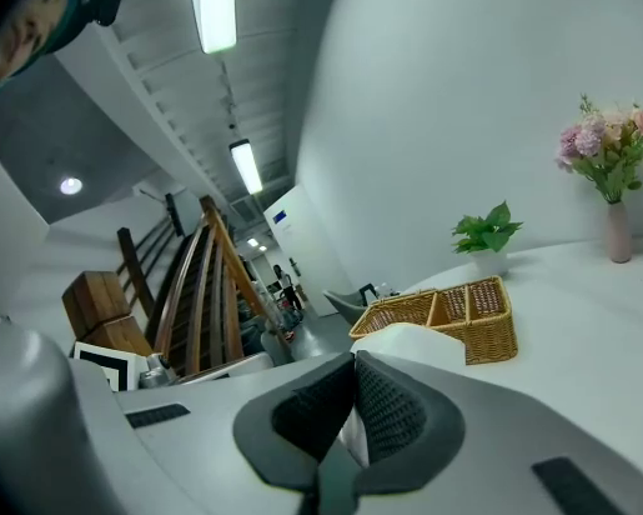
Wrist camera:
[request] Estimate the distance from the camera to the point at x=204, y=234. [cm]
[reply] 224.9
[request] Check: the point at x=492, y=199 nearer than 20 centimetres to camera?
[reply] Nope
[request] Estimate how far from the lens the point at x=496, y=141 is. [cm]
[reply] 37.2
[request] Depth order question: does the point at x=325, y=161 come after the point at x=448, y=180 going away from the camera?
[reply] Yep
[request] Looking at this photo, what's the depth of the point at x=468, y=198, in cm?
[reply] 56.4
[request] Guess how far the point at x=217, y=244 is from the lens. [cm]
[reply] 230.0
